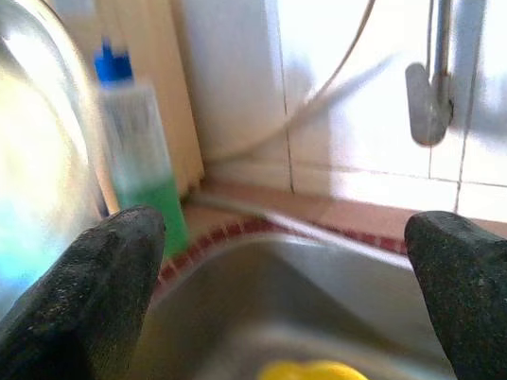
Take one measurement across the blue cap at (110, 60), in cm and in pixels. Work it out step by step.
Actual span ≈ 3.0 cm
Opposite edges: (94, 62), (129, 58)
Span in the image = √((129 - 94)² + (62 - 58)²) = 35 px
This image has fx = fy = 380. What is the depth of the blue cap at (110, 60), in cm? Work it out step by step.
Depth = focal length × actual span / span in the image = 380 × 3.0 / 35 = 32.6 cm
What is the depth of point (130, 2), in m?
0.373
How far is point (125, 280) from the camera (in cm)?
7.2
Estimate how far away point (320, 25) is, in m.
0.382
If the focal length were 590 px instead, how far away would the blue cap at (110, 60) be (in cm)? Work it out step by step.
Depth = focal length × actual span / span in the image = 590 × 3.0 / 35 = 50.6 cm
